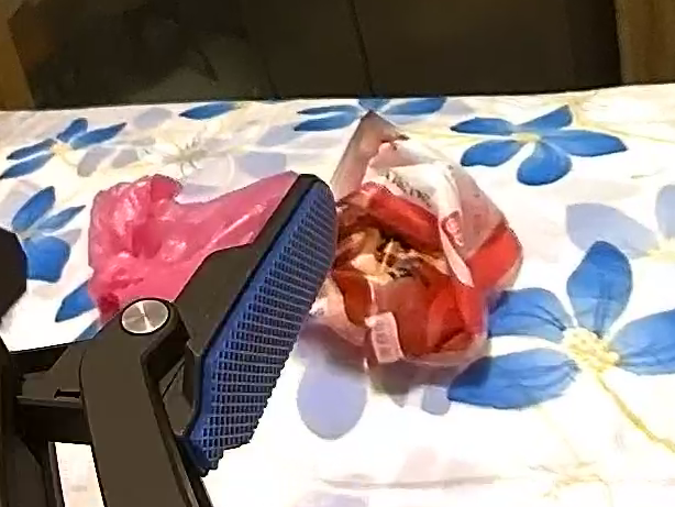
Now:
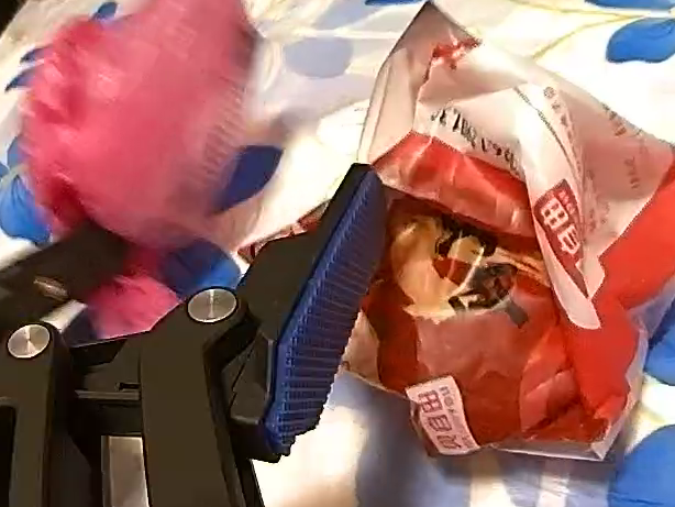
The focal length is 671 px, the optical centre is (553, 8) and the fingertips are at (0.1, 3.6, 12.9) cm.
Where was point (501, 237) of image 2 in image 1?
[414, 243]
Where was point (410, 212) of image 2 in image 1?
[364, 226]
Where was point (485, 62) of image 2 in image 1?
[412, 148]
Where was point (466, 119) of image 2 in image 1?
[401, 177]
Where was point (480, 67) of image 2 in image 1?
[409, 151]
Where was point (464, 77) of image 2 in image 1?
[400, 155]
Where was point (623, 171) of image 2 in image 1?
[474, 220]
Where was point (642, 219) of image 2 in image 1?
[484, 247]
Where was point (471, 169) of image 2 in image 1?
[401, 204]
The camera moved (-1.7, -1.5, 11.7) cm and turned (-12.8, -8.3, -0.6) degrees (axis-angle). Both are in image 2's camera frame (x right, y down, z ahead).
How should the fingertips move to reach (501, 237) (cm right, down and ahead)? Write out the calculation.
In image 1: (414, 243)
Lens distortion: too large to triangulate
Depth ≈ 10.8 cm
Right of the camera = (x - centre x) * depth / focal length = (501 - 553) * 10.8 / 671 = -0.8 cm
Down from the camera = (y - centre y) * depth / focal length = (237 - 8) * 10.8 / 671 = 3.7 cm
From the fingertips = (right, down, depth) - fingertips = (-0.8, 3.7, 10.8) - (0.1, 3.6, 12.9) = (-0.9, 0.1, -2.1) cm
Between the fingers? yes
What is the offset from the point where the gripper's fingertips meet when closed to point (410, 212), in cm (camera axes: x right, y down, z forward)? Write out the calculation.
In image 1: (364, 226)
Lens distortion: too large to triangulate
Depth ≈ 11.3 cm
Right of the camera ≈ -2.5 cm
Down from the camera ≈ 3.6 cm
From the fingertips = (right, down, depth) - fingertips = (-2.5, 3.6, 11.3) - (0.1, 3.6, 12.9) = (-2.6, 0.0, -1.6) cm
Between the fingers? maybe
